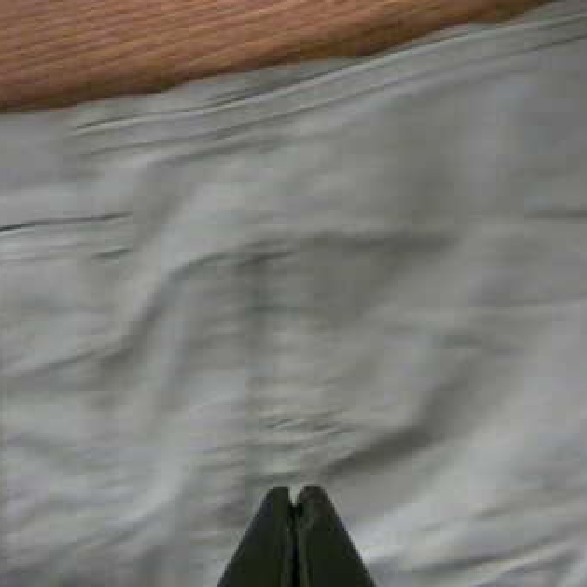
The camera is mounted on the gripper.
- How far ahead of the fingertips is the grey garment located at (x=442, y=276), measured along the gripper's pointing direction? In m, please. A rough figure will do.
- The fingertips would draw level with the grey garment after a forward move of 0.15 m.
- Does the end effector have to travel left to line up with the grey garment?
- no
